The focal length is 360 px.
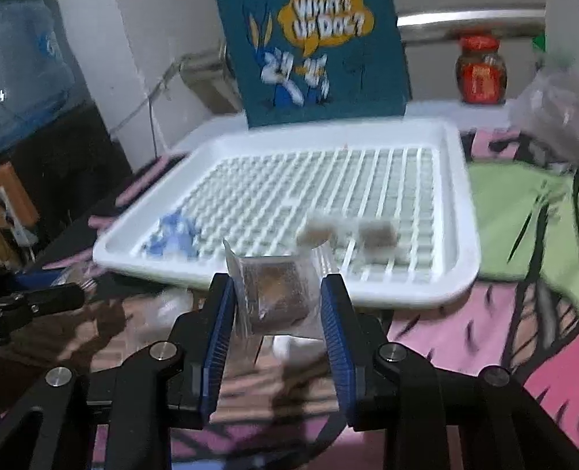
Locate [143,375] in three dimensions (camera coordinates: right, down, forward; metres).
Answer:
(-0.032, 0.032, 0.069)

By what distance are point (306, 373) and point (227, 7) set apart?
505 mm

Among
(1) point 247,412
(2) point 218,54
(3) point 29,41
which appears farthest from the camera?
(2) point 218,54

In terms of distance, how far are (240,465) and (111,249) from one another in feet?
0.762

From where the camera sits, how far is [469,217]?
0.220 m

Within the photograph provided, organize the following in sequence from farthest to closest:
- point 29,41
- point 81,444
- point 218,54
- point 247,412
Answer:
1. point 218,54
2. point 29,41
3. point 247,412
4. point 81,444

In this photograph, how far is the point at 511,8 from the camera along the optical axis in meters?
0.398

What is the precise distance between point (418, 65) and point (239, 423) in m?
0.620

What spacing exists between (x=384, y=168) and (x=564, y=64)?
253 mm

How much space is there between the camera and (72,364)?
232mm

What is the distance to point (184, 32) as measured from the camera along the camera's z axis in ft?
2.070

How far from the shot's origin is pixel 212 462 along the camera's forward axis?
16.1cm

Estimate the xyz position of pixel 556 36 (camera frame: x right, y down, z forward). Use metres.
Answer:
(0.297, -0.202, 0.256)

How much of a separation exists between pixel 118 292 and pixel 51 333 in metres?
0.081

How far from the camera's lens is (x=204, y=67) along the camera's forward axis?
2.045 feet

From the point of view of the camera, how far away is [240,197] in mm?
368

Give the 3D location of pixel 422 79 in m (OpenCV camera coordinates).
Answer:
(0.248, -0.280, 0.573)

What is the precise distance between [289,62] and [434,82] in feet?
0.918

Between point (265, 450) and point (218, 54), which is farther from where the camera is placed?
point (218, 54)

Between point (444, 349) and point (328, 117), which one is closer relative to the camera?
point (444, 349)

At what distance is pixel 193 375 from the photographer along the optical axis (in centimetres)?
7.4

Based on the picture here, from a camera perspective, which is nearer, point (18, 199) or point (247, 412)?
point (247, 412)

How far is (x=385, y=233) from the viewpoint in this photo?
0.242 m
